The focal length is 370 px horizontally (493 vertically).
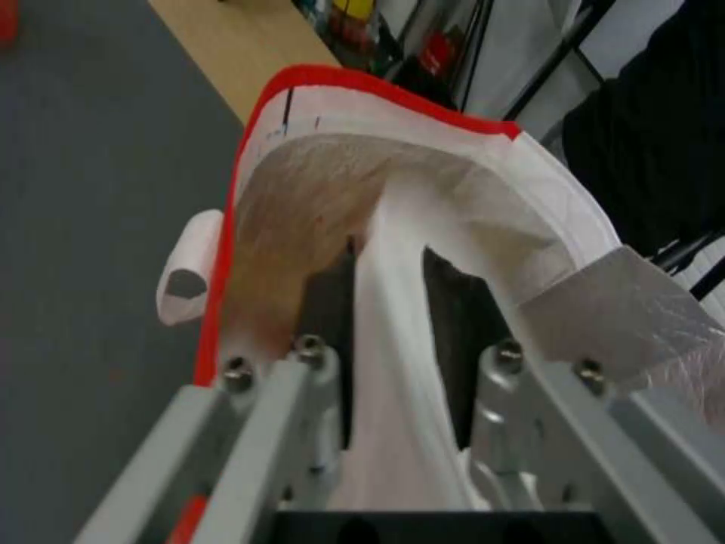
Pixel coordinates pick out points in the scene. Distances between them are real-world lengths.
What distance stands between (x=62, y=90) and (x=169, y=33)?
158 mm

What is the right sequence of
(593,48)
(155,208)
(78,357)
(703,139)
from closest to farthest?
(78,357) → (155,208) → (703,139) → (593,48)

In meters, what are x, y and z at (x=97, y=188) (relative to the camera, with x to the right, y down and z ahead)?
(-0.274, -0.065, 0.378)

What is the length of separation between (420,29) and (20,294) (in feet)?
7.207

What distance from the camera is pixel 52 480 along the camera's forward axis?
0.928 ft

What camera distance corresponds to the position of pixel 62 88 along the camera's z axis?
1.299ft

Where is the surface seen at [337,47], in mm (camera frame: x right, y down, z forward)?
(-62, -423, 920)

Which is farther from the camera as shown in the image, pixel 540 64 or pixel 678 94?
pixel 540 64

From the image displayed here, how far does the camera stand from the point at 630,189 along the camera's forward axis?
658 mm

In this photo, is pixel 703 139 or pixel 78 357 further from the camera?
pixel 703 139

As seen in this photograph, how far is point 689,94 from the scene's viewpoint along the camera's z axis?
0.589 m

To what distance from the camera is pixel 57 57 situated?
406mm

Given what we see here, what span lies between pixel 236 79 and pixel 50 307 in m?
0.337

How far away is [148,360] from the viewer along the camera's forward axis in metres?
0.347

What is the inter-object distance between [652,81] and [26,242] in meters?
0.895

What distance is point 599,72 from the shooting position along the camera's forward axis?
6.739ft

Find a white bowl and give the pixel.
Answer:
(393, 354)

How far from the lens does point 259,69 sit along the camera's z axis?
22.77 inches
